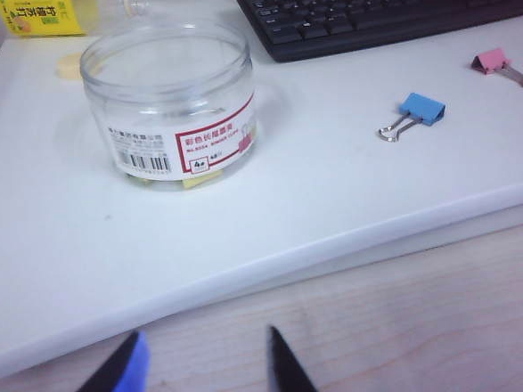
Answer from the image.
* **the pink clip at [491, 60] left-right relation to gripper:** Right
* **Fingers up or down in cam image for the yellow bottle at [42, 16]:** Up
* **the yellow bottle at [42, 16] side relative to gripper (left/right):** Left
* **the yellow bottle at [42, 16] axial distance ahead of gripper:** 38.6 cm
* **side offset from the fingertips to the blue clip at [422, 109]:** 12.7 cm to the right
* **camera range to the blue clip at [422, 109]:** 27.5 cm
